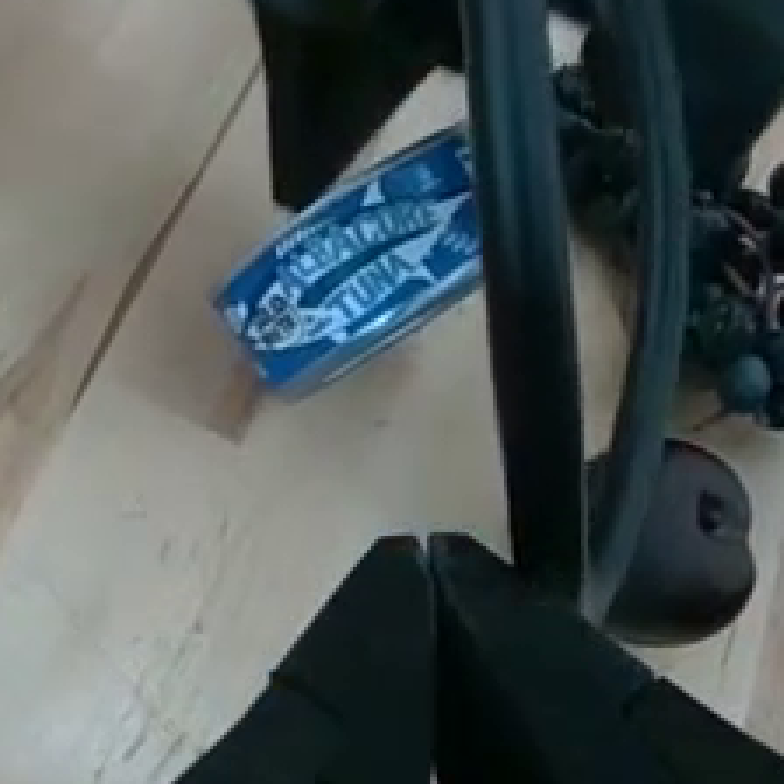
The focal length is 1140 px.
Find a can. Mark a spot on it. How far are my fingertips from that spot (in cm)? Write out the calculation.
Where the fingertips would meet: at (429, 576), depth: about 11.0 cm
Can: at (351, 281), depth: about 25.4 cm
Forward = object depth - fingertip depth = 25.4 - 11.0 = 14.4 cm
Right of the fingertips: about -0.4 cm
Down from the fingertips: about -4.1 cm
Total distance = sqrt(forward^2 + right^2 + down^2) = sqrt(14.4^2 + (-0.4)^2 + (-4.1)^2) = 15.0 cm
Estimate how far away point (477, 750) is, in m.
0.08
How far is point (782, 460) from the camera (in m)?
0.38
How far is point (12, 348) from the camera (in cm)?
29.5
